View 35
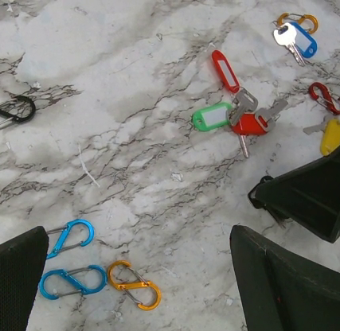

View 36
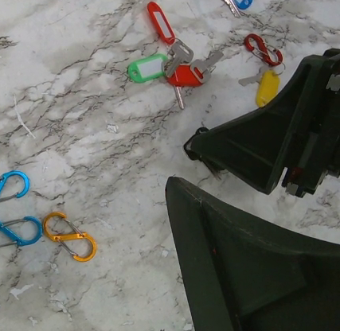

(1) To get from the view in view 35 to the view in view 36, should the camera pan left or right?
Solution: right
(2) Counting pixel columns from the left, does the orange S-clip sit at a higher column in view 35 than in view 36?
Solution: yes
